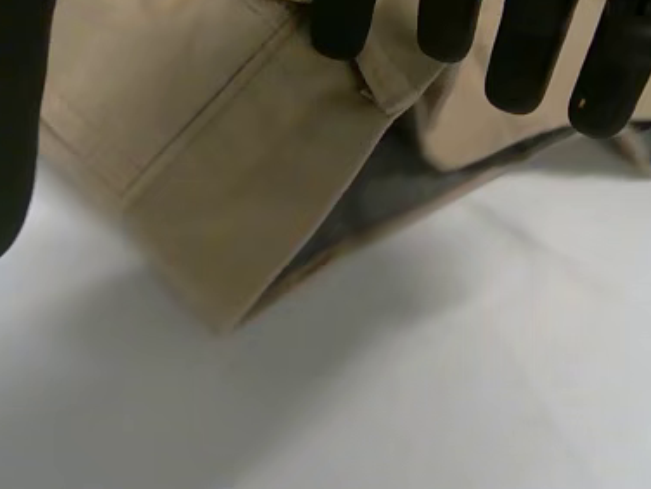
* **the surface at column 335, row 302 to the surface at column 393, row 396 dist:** 3 centimetres.
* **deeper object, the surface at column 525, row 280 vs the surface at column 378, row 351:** The surface at column 525, row 280.
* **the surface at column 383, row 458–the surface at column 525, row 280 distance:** 10 centimetres.
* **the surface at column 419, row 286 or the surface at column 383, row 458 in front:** The surface at column 383, row 458.
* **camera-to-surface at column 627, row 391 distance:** 26 centimetres.
